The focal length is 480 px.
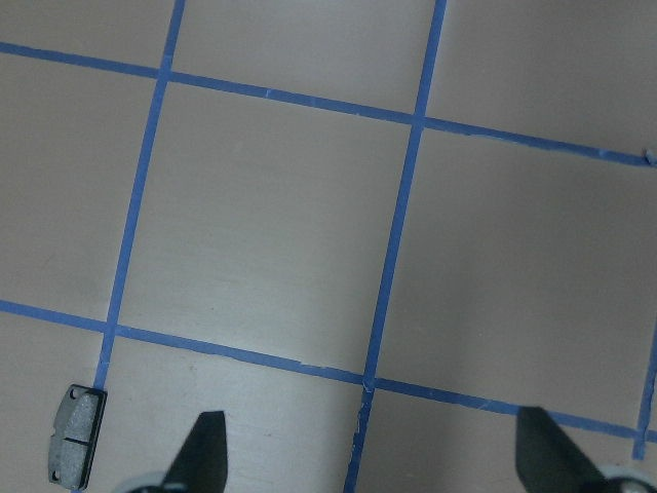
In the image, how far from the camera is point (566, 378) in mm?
421

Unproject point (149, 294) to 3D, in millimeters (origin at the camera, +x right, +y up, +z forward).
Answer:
(-167, -42, 437)

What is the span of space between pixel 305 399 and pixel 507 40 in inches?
14.76

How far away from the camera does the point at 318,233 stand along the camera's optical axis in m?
0.434

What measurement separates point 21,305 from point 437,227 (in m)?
0.391

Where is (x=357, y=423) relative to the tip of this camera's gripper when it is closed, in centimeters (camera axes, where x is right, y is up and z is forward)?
(1.1, -9.9, 26.5)

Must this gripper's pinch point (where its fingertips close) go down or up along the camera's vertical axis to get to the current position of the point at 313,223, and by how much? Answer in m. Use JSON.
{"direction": "up", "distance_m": 0.080}

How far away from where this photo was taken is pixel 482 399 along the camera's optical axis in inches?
16.64

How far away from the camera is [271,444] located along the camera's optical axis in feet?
1.400

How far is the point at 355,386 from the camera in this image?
42.7 cm

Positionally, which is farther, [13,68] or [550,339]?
[13,68]

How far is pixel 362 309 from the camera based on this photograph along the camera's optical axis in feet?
1.410

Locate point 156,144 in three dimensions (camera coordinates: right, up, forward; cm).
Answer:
(-16.2, 9.7, 44.3)

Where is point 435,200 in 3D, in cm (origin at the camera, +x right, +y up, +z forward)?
(9.5, 4.3, 43.2)

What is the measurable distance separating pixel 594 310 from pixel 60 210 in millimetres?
496

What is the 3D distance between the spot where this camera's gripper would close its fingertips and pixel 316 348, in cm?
27.2

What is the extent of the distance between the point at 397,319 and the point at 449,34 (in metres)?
0.266

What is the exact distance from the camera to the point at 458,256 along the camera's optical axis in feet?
1.408

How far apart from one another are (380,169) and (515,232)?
0.134 metres

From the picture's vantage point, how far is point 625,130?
1.408 ft

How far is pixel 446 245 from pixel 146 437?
1.055 feet

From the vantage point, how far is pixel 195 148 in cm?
44.1

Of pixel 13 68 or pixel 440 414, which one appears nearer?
pixel 440 414

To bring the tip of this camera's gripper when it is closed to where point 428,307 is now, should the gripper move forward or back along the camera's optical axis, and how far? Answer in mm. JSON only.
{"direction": "forward", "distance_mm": 268}
